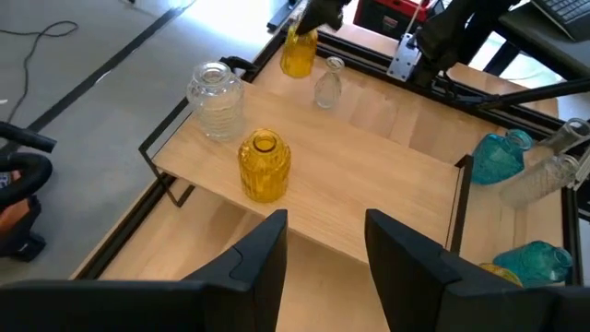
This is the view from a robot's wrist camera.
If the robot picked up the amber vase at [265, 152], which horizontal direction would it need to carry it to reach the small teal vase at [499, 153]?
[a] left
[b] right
b
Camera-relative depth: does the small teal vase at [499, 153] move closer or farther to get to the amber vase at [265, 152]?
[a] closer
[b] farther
a
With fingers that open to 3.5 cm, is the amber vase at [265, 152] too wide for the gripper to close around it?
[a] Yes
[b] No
a
